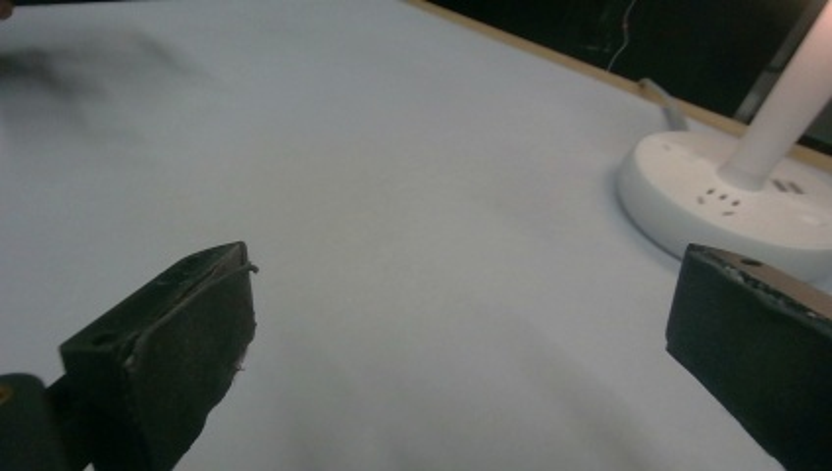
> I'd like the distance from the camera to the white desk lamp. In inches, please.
About 9.0 in
